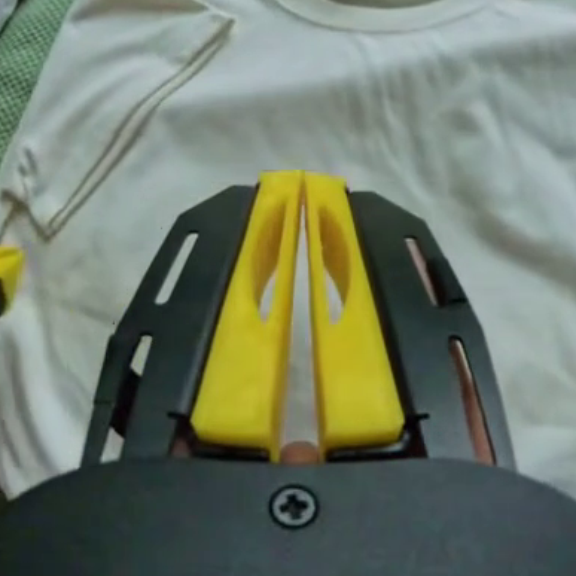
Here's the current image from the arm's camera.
Estimate the real-world distance between pixel (11, 469) and pixel (433, 402). Report lengths in inches. A rough figure will do. Number only.
=> 12
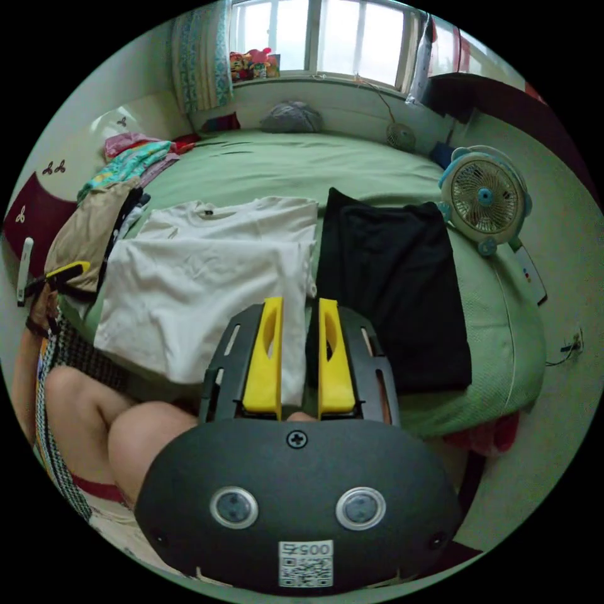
Estimate the real-world distance between pixel (181, 208) and pixel (367, 304). Report lengths in inches. A rough figure will do. Number only.
=> 21
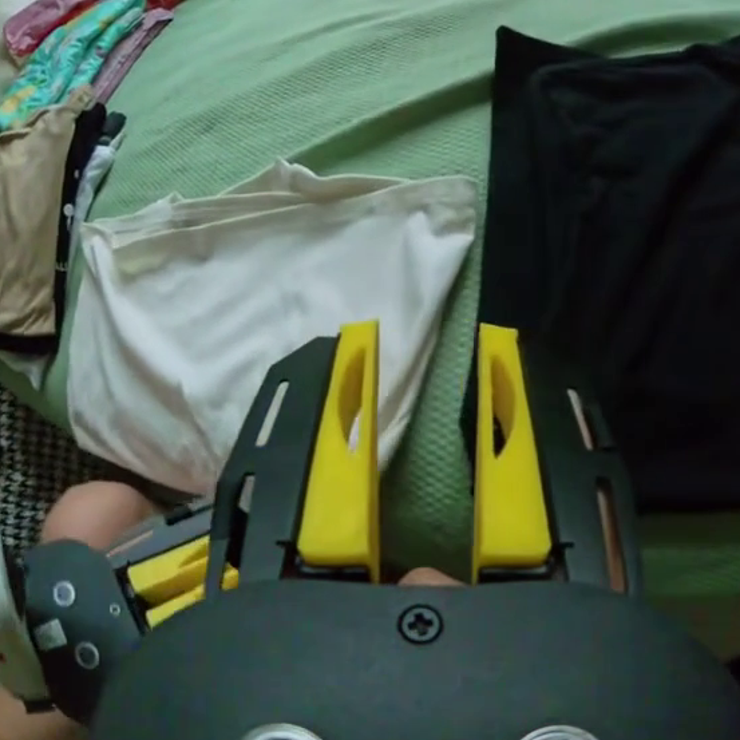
Estimate the real-world distance between pixel (459, 513) and pixel (454, 118). Report lengths in inches. A rough figure will do. Number only.
=> 13
